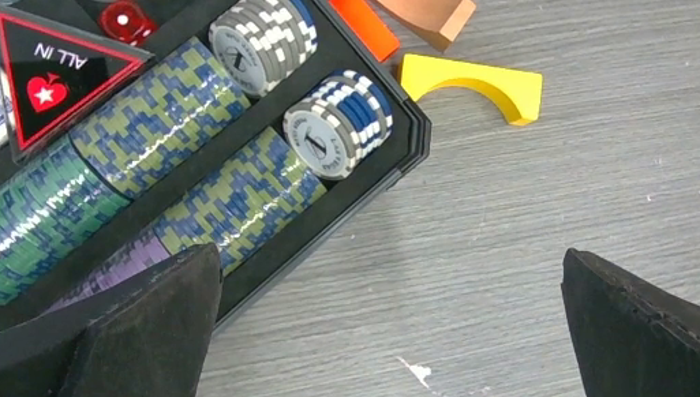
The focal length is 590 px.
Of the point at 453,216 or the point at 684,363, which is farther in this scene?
the point at 453,216

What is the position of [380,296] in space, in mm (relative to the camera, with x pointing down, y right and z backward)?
(54, 17, -324)

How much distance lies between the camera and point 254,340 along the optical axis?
320 millimetres

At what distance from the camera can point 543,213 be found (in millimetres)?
330

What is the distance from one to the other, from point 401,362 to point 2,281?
193mm

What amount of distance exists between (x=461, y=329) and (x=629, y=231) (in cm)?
11.5

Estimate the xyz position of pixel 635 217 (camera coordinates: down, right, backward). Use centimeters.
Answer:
(1.1, 16.8, -33.4)

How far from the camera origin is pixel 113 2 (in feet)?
0.887

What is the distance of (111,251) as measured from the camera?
261 millimetres

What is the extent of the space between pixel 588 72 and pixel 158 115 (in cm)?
23.7

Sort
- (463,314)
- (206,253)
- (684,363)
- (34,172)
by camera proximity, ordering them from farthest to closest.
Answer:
(463,314) > (34,172) > (206,253) > (684,363)

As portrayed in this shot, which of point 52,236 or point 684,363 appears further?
point 52,236

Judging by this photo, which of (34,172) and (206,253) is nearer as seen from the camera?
(206,253)

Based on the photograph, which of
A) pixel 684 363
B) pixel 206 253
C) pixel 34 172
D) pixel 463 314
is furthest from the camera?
pixel 463 314

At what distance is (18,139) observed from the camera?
247 millimetres

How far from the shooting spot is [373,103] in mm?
262

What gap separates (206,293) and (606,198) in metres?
0.265

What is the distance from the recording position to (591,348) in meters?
0.124

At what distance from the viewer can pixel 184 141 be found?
25.7cm

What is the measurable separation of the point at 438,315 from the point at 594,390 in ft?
0.670

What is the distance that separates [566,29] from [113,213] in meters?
0.261

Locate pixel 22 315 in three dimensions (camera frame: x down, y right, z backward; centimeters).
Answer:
(4.9, -13.7, -26.0)

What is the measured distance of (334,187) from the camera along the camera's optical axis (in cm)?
27.2
